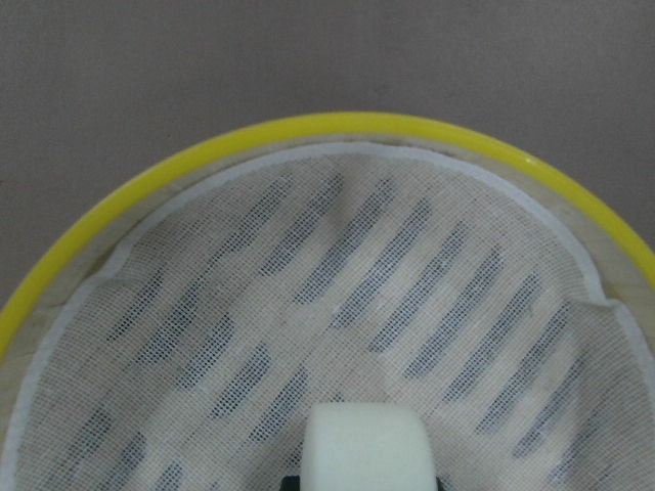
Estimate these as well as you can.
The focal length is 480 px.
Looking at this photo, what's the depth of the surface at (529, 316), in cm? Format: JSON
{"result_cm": 16.8}

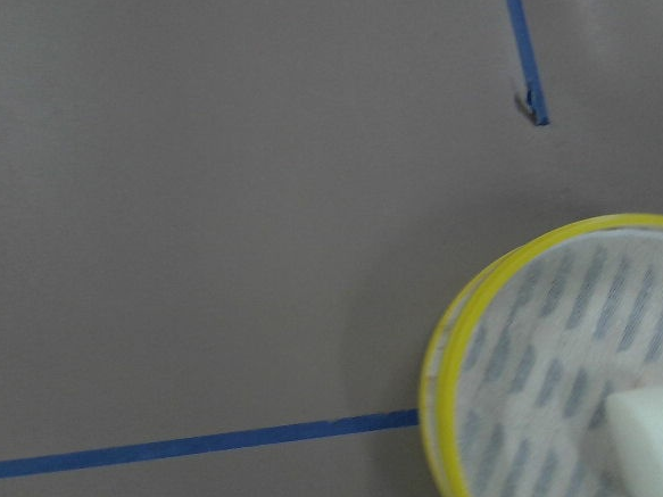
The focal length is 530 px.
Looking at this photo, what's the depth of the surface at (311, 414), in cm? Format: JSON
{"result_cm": 32.3}

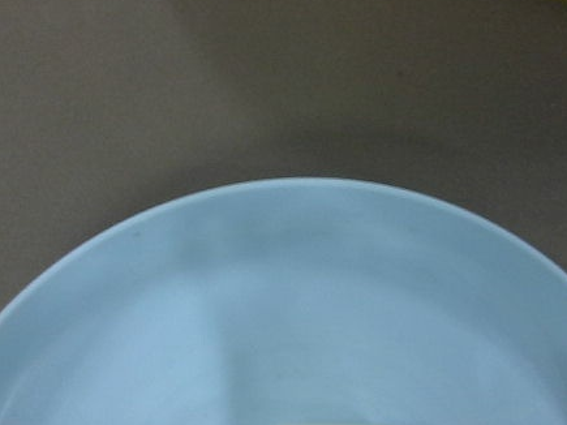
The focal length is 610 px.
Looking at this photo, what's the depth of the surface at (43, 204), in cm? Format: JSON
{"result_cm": 15.5}

